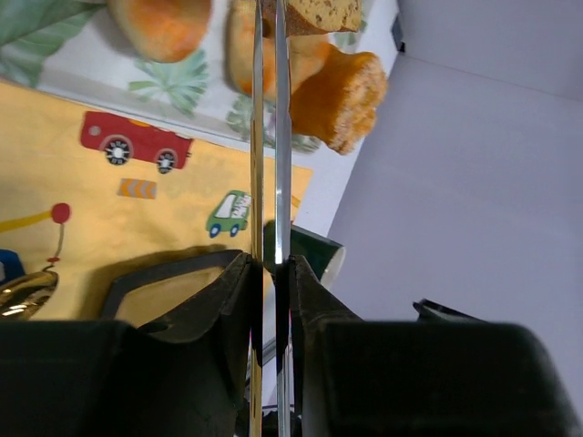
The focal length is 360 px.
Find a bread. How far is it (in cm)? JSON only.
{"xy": [165, 29], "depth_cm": 19.4}
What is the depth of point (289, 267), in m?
0.125
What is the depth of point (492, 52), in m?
0.665
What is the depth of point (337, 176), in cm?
71.6
